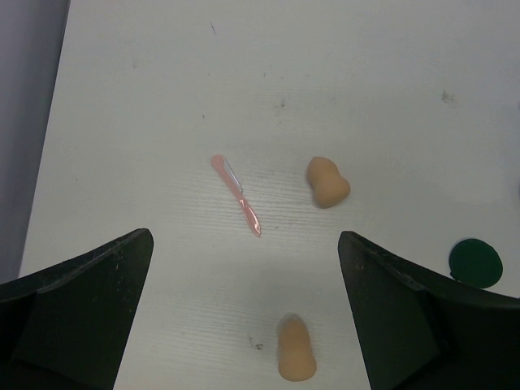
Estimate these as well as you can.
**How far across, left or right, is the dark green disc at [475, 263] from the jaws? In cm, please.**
Maybe 23.8 cm to the right.

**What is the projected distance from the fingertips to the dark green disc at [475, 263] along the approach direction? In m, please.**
It's 0.080 m.

